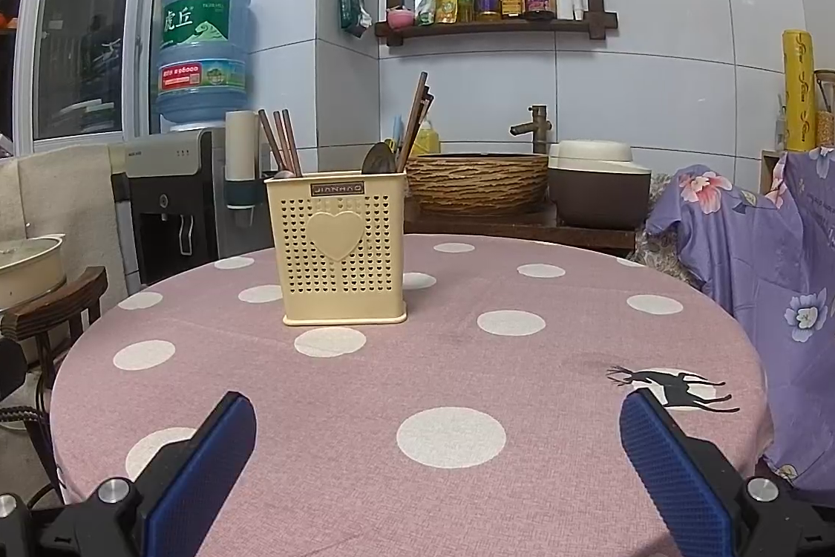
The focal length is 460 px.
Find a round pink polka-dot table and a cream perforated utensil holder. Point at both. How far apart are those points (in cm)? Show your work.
Round pink polka-dot table: at (436, 347), depth ≈ 42.2 cm
Cream perforated utensil holder: at (338, 247), depth ≈ 45.4 cm
Offset in the image plane ≈ 13.7 cm
Depth offset = 45.4 - 42.2 = 3.2 cm
Distance = sqrt(offset in the image plane^2 + depth offset^2) = sqrt(13.7^2 + 3.2^2) = 14.1 cm
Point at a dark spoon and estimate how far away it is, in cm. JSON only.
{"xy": [375, 157], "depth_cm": 48.3}
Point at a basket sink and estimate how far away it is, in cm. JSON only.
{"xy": [478, 180], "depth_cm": 104.2}
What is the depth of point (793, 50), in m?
0.88
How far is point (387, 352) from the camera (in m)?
0.41
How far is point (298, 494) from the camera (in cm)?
23.1
